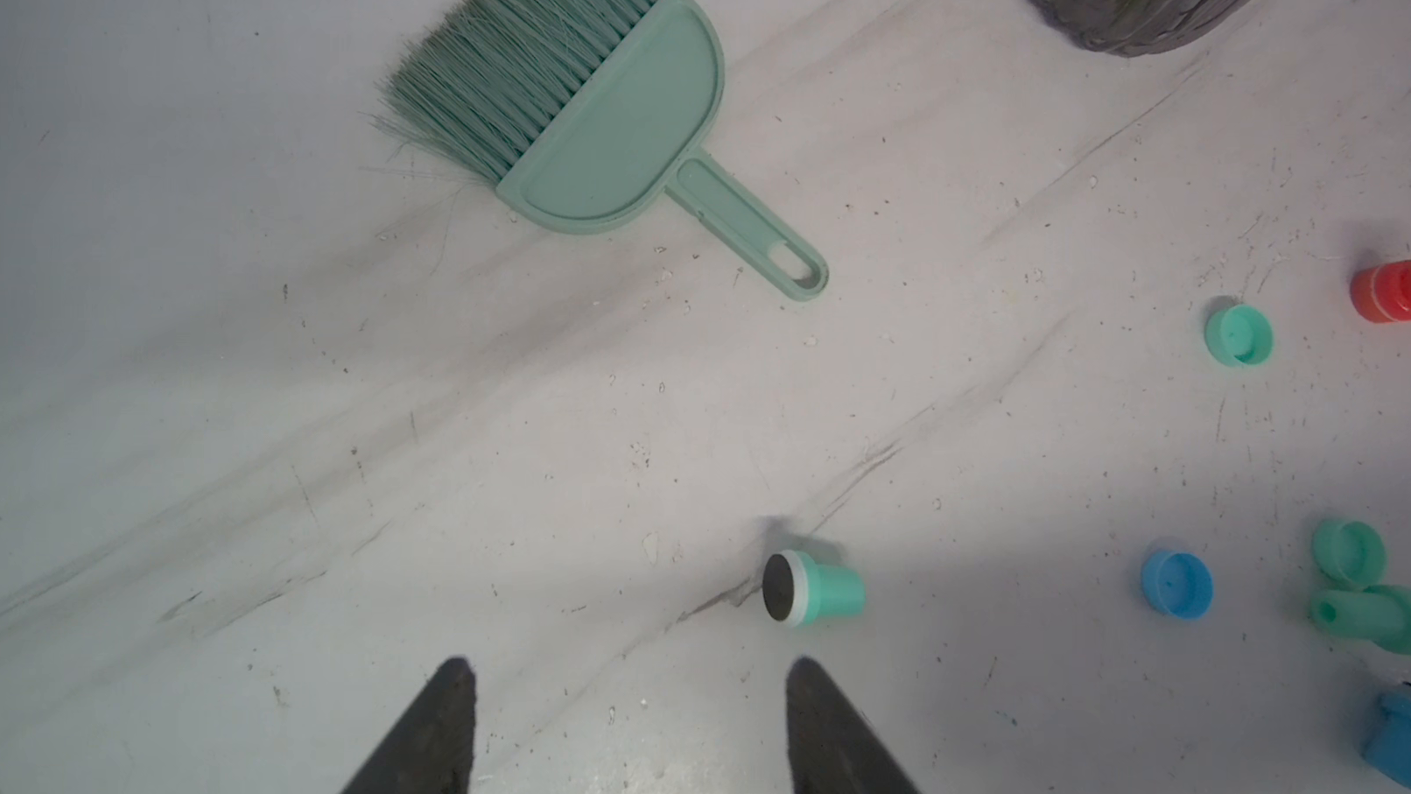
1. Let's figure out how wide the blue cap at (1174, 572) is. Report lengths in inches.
1.2 inches
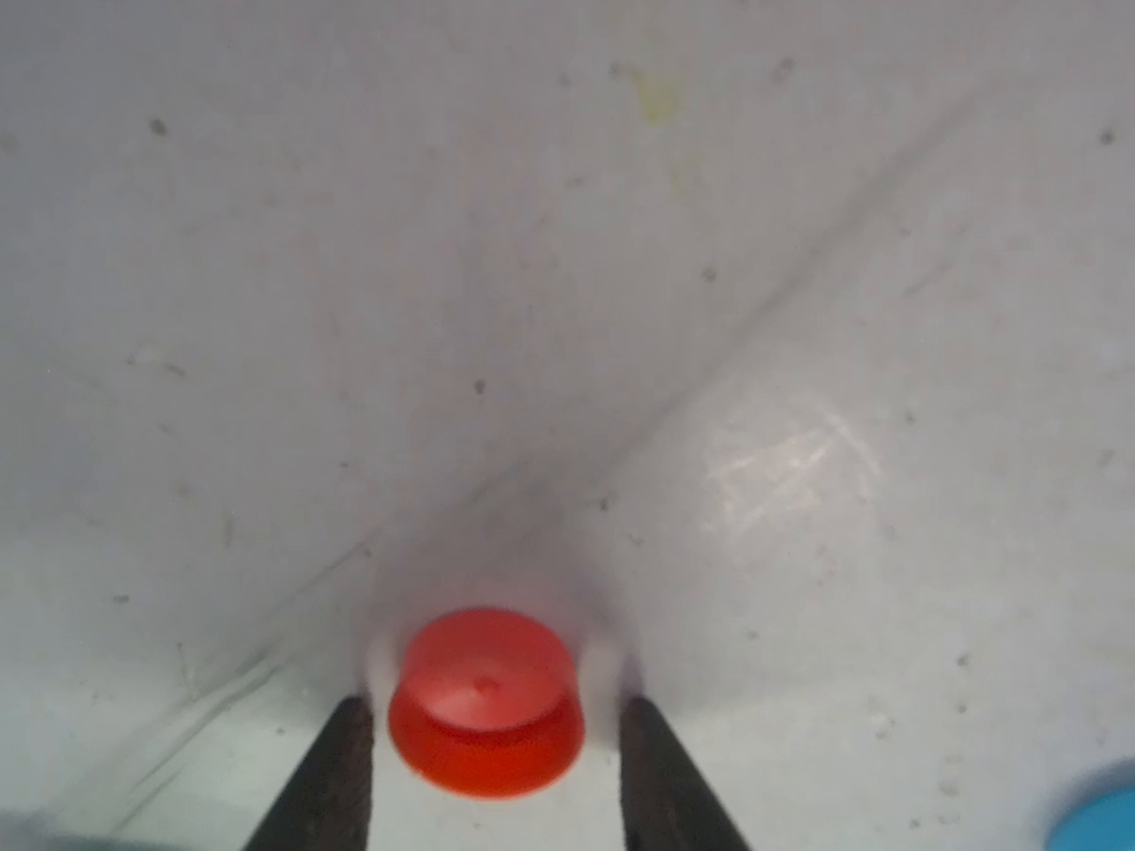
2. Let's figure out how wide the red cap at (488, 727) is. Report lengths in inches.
1.1 inches
